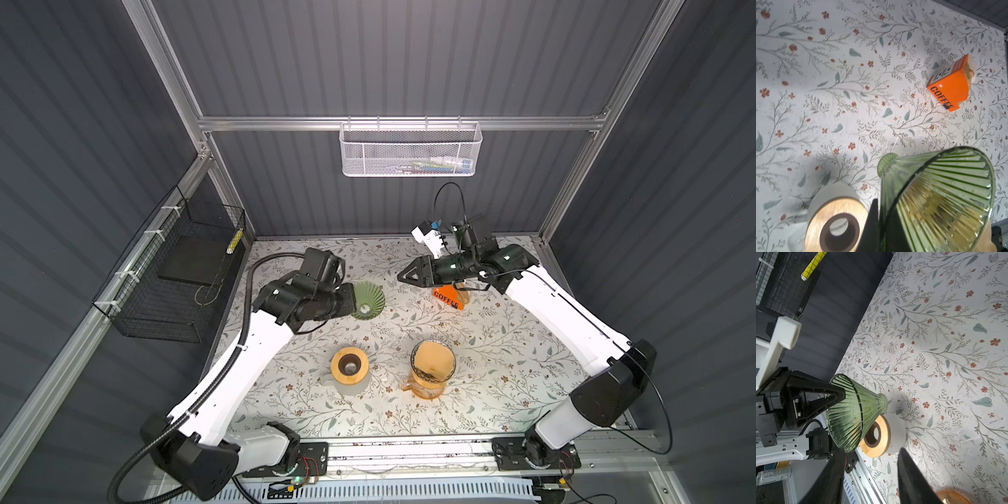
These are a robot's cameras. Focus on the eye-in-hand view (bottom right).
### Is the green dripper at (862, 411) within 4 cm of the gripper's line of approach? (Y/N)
Y

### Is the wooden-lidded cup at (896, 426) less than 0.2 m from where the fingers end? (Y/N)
N

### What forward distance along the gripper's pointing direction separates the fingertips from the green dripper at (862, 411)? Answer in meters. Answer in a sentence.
The along-axis distance from the fingertips to the green dripper at (862, 411) works out to 0.075 m.

